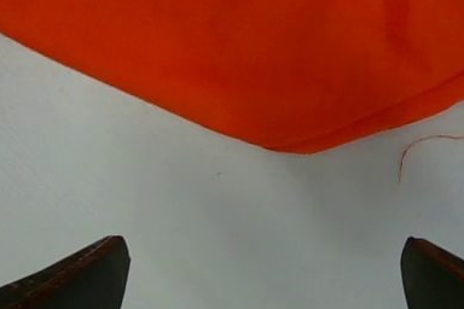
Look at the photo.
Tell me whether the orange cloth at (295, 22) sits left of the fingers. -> no
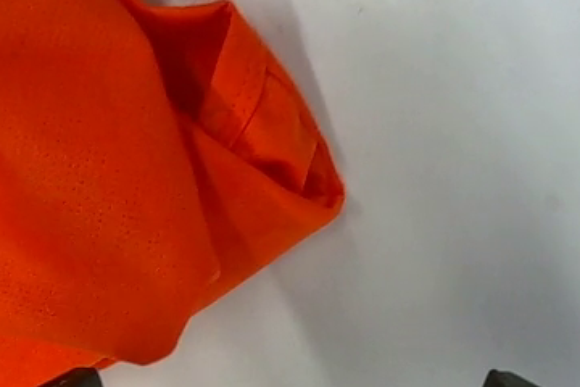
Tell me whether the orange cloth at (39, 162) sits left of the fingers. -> yes
